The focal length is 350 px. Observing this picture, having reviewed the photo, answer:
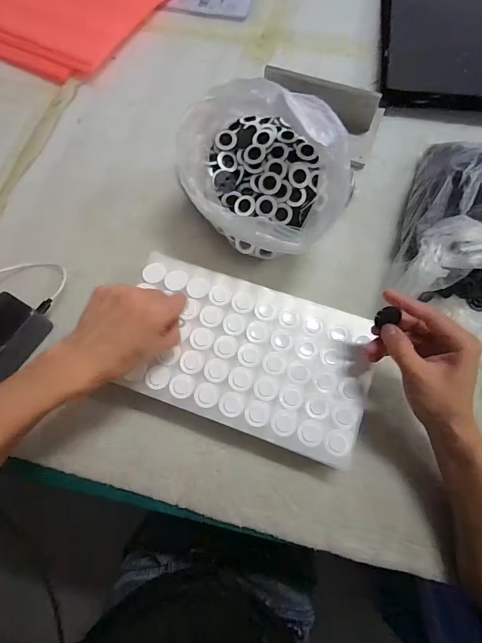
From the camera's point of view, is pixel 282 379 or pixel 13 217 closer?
pixel 282 379

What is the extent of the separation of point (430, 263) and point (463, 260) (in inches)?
1.35

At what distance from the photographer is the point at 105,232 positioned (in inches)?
19.79

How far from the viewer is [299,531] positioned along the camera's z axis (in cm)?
37.1

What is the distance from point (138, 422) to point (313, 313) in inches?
9.57

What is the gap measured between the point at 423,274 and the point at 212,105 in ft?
1.018

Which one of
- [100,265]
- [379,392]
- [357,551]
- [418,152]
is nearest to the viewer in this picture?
[357,551]

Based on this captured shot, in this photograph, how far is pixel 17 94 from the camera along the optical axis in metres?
0.592

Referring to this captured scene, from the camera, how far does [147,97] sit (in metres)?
0.565

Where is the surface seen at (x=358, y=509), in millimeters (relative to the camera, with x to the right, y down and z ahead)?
(127, 203, 379)

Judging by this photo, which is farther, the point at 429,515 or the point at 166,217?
the point at 166,217

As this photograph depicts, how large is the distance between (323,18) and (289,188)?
45.4cm

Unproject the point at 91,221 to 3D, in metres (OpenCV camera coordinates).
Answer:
(-0.214, -0.142, 0.506)

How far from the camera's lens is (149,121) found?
21.76 inches

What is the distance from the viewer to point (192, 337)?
1.319 feet

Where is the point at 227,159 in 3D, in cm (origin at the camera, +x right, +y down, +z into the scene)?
(-1.7, -20.3, 44.8)

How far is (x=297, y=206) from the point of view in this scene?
0.440 metres

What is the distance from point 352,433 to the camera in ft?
1.190

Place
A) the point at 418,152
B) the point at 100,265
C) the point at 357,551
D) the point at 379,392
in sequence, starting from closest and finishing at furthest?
1. the point at 357,551
2. the point at 379,392
3. the point at 100,265
4. the point at 418,152

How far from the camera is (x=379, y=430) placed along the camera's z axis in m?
0.416

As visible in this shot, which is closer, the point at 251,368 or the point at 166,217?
the point at 251,368

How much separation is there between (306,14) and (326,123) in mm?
469

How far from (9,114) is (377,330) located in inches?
25.79
